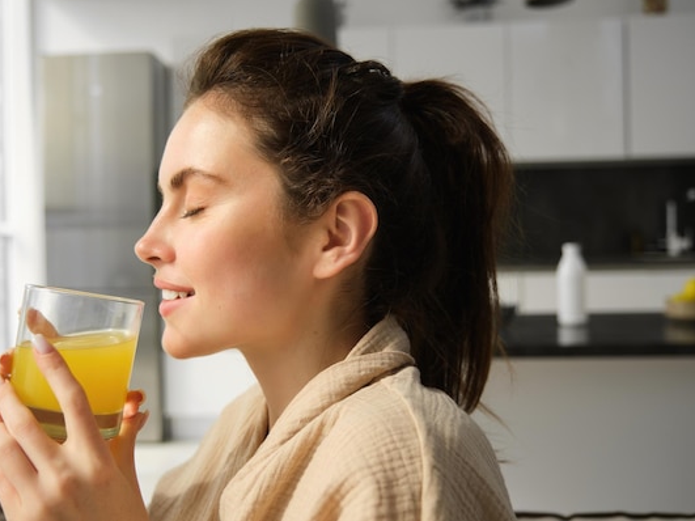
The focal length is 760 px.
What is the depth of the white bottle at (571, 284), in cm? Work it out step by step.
Opposite edges: (570, 242), (572, 326)
Physical size ~ 28.7 cm
Size in pixels = sqrt((572 - 570)**2 + (326 - 242)**2) = 84 px
Distance = focal length * physical size / size in pixels = 760 * 28.7 / 84 = 259.7 cm
